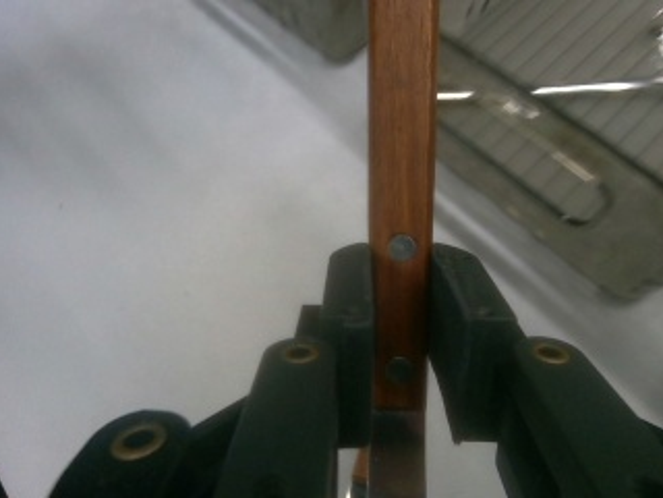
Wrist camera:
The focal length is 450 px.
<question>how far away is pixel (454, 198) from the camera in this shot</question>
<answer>Around 207 millimeters.</answer>
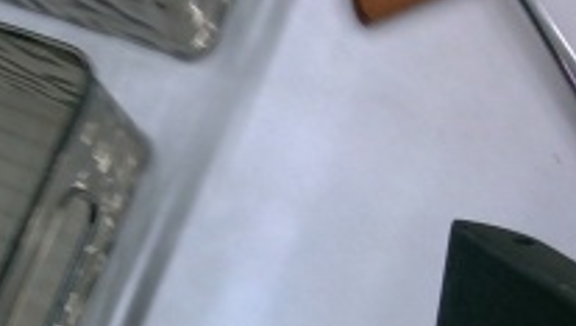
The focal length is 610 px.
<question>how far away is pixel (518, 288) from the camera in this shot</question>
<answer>Around 86 millimeters.</answer>
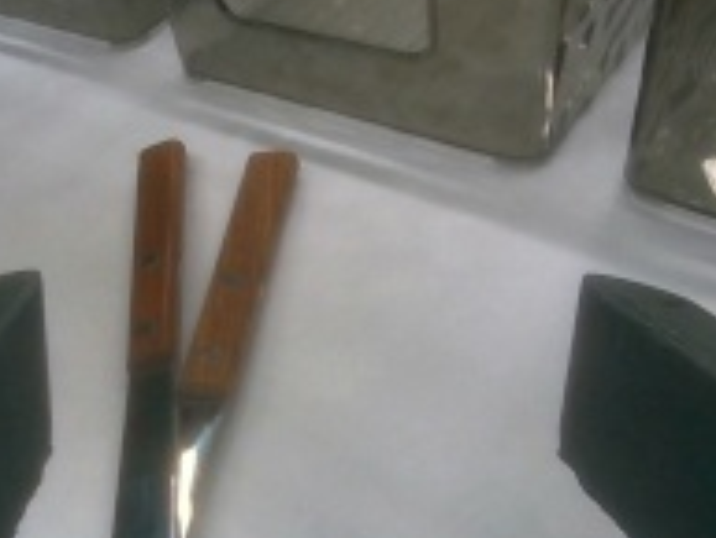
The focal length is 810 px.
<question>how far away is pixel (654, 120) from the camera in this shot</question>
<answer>Around 222 millimeters.</answer>
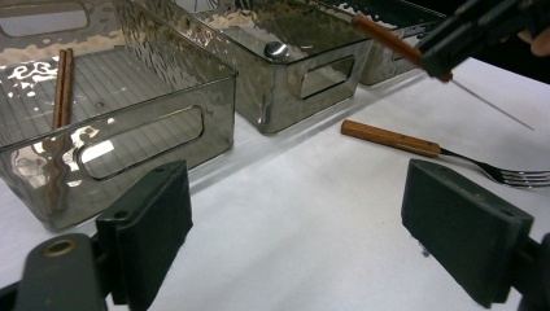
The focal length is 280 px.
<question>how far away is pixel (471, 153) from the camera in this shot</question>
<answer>Around 300 millimeters.</answer>
